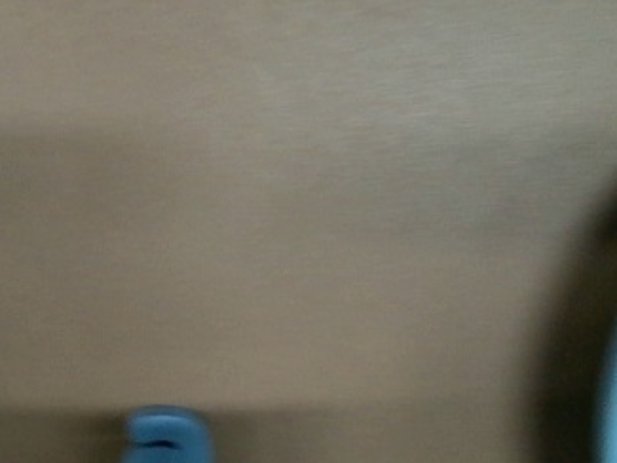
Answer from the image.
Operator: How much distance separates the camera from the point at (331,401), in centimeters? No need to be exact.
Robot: 22 cm.
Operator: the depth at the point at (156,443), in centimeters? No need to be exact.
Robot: 20 cm.
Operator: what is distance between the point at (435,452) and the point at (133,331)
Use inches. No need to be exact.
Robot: 4 in.
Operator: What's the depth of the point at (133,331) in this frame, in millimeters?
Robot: 201 mm.
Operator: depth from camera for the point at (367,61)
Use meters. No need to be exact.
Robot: 0.21 m.
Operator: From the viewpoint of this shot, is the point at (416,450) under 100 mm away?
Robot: No.
